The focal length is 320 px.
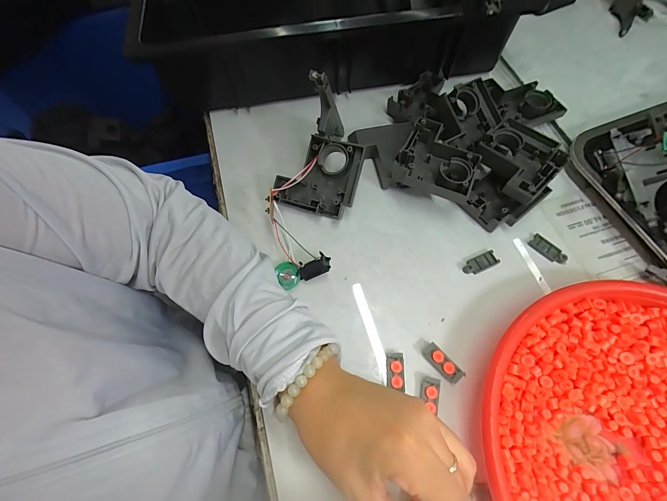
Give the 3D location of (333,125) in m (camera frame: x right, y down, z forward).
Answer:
(0.000, -0.130, 0.332)

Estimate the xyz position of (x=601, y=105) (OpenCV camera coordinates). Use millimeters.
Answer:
(341, -184, 406)

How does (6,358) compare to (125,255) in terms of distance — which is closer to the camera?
(6,358)

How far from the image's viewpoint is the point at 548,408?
9.62 inches

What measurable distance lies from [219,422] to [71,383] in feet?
0.315

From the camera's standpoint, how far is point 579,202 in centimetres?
34.4

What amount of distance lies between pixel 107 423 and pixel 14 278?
0.093 meters

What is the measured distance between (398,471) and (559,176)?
34.5 centimetres

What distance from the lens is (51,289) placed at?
192 millimetres

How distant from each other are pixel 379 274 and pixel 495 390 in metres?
0.133

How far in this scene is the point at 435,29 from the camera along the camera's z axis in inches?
14.33

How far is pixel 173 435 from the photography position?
19.4 cm

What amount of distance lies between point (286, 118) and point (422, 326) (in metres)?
0.302

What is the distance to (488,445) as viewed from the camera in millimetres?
219

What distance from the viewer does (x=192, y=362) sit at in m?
0.274

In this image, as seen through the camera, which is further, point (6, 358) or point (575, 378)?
point (575, 378)

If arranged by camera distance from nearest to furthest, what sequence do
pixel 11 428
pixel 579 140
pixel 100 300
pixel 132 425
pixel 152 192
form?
1. pixel 11 428
2. pixel 132 425
3. pixel 100 300
4. pixel 152 192
5. pixel 579 140

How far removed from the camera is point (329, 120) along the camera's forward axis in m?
0.309

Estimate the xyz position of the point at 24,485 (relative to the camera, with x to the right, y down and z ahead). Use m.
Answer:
(-0.142, 0.107, 0.146)

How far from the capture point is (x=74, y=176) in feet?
0.702

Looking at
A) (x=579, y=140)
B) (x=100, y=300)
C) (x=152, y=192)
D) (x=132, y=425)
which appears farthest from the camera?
(x=579, y=140)

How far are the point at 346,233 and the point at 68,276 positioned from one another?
0.225 meters

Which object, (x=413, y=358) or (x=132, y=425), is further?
(x=413, y=358)
